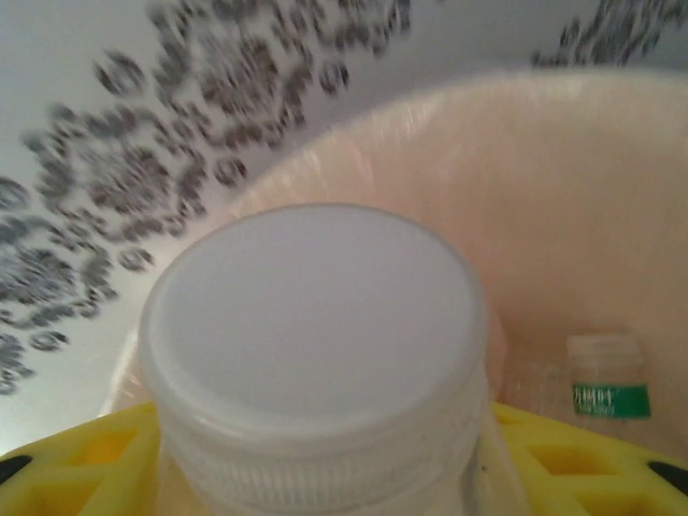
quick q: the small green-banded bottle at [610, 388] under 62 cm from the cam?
Yep.
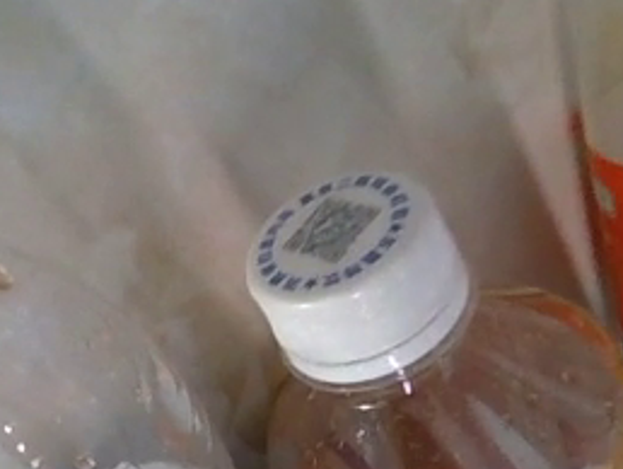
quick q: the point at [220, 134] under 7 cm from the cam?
Nope.
